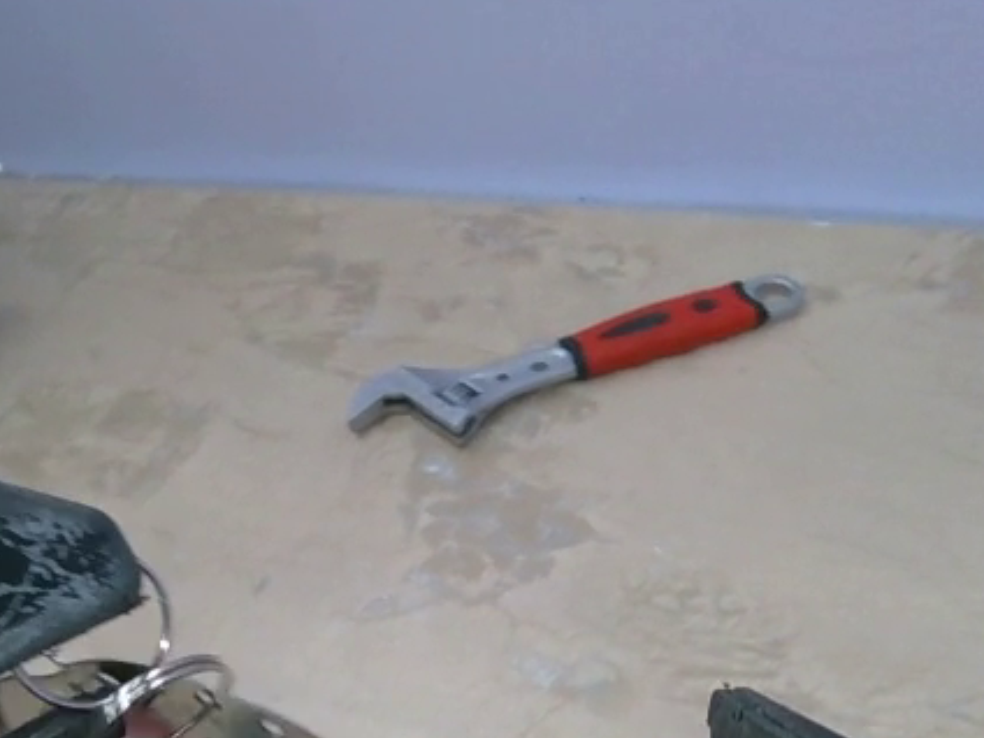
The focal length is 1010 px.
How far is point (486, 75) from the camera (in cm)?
64.5
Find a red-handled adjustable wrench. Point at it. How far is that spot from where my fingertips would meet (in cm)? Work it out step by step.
Where the fingertips would meet: at (416, 696), depth ≈ 14.8 cm
Red-handled adjustable wrench: at (456, 398), depth ≈ 52.6 cm
Ahead = object depth - fingertip depth = 52.6 - 14.8 = 37.8 cm
Right of the fingertips ≈ 1.6 cm
Down from the fingertips ≈ -8.8 cm
Distance = √(ahead² + right² + down²) = √(37.8² + 1.6² + (-8.8)²) = 38.8 cm
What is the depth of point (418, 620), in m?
0.453
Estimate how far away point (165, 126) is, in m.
0.764
